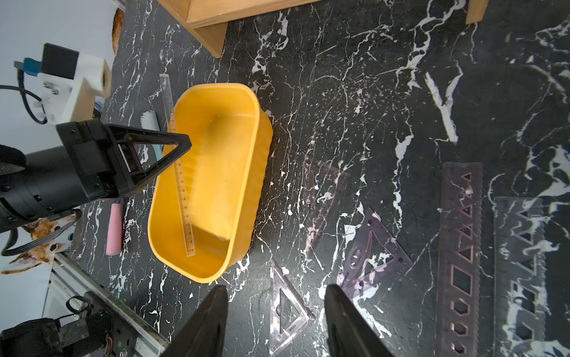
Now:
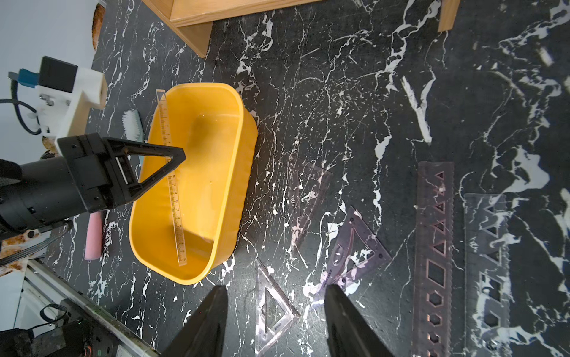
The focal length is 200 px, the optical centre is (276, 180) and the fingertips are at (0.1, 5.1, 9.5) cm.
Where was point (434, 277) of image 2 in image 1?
[460, 284]
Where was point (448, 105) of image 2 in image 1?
[476, 102]
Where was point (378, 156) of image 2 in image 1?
[398, 156]
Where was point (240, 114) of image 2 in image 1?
[256, 114]
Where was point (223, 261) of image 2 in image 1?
[238, 260]
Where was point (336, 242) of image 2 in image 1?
[353, 245]
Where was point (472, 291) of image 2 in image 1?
[502, 300]
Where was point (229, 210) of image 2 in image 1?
[245, 210]
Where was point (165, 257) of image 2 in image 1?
[181, 255]
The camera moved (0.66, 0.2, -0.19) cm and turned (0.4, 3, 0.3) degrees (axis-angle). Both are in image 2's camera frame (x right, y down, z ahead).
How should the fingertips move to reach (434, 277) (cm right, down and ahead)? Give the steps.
Same point in image 1: (460, 284)
Lens distortion: small
With the camera's turn undone = (460, 284) rotated by (-0.4, -3, -0.3) degrees = (443, 280)
Parallax in x = 443 - 434 = 9 px, too small to triangulate
Estimated depth: about 20.4 cm
Right of the camera: about 16.2 cm
Down from the camera: about 9.2 cm
From the fingertips = (right, down, depth) - fingertips = (16.2, 9.2, 20.4) - (0.1, 5.1, 9.5) = (16.1, 4.1, 10.9) cm
Between the fingers? no
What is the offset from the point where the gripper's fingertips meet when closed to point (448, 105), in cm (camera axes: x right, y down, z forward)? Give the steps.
Same point in image 1: (476, 102)
Lens distortion: small
With the camera's turn undone = (476, 102) rotated by (-0.4, -3, -0.3) degrees = (455, 106)
Parallax in x = 455 - 448 = 7 px, too small to triangulate
Estimated depth: about 21.9 cm
Right of the camera: about 18.9 cm
Down from the camera: about -7.7 cm
From the fingertips = (right, down, depth) - fingertips = (18.9, -7.7, 21.9) - (0.1, 5.1, 9.5) = (18.8, -12.8, 12.4) cm
Between the fingers? no
